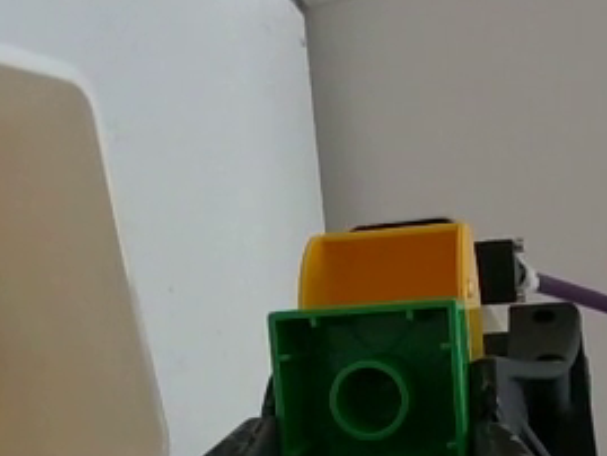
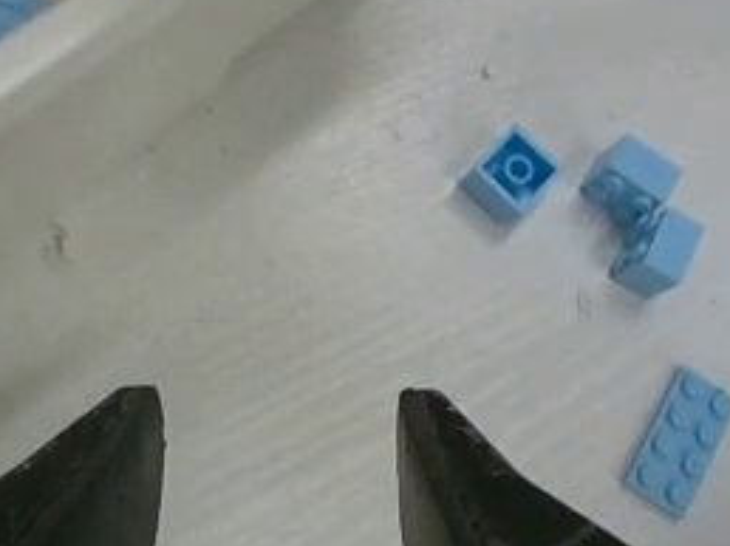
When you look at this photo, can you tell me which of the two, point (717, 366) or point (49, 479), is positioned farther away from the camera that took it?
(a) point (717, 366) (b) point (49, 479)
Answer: a
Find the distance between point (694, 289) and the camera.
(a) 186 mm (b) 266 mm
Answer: b
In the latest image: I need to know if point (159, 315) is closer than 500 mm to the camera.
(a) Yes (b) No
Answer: a
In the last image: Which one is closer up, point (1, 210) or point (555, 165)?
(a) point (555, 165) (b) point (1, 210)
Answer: b
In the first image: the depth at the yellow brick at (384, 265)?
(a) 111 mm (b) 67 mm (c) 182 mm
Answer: c
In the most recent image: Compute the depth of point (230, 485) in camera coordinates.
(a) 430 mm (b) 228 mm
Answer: b
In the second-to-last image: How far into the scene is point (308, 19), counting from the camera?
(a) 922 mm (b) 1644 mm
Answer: a
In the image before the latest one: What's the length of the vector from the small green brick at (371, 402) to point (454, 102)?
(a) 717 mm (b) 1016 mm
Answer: a
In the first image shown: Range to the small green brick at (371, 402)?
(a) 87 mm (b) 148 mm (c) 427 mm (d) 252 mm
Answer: b
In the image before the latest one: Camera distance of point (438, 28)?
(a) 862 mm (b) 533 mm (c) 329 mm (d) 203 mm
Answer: a
